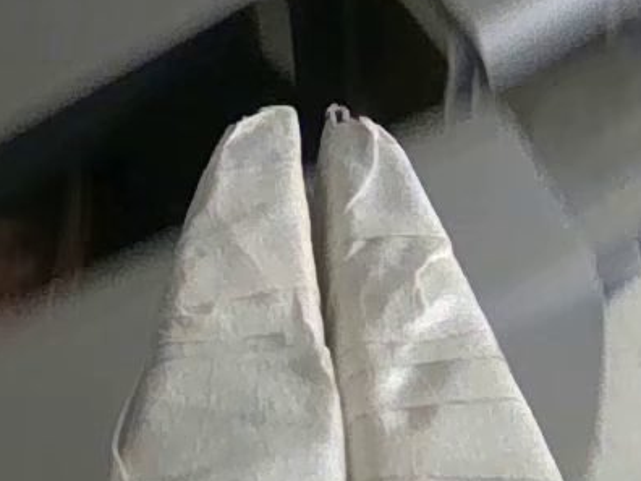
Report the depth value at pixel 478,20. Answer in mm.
Around 161 mm
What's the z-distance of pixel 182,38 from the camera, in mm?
Around 166 mm
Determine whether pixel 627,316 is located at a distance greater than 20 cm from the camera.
Yes
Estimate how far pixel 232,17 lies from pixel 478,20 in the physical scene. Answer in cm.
Around 4 cm
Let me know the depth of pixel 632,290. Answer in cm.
Around 45 cm
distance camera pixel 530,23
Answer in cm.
Around 16 cm
